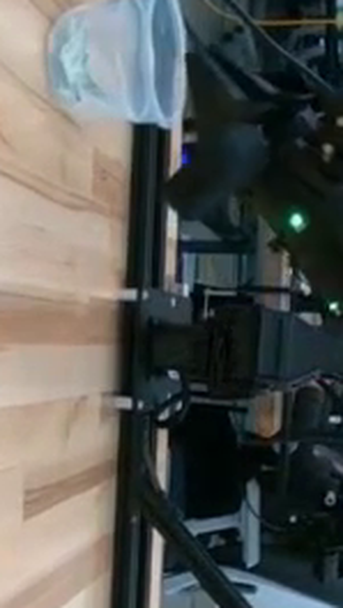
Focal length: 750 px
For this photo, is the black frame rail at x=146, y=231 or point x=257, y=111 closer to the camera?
Point x=257, y=111
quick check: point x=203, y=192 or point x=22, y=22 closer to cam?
Point x=203, y=192
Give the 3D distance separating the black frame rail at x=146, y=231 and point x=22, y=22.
30.0 cm
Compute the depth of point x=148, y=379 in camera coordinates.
77.4 cm
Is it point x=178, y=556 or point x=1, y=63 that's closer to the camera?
Point x=1, y=63
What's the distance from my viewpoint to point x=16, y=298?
53.4 cm
